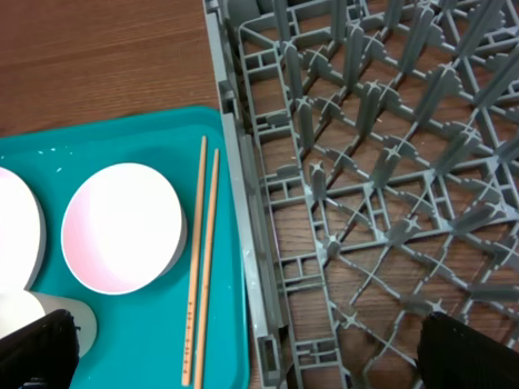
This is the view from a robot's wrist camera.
### Could you tell me whether the pink bowl would fit into a gap 170 mm wide? Return JSON.
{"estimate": true}

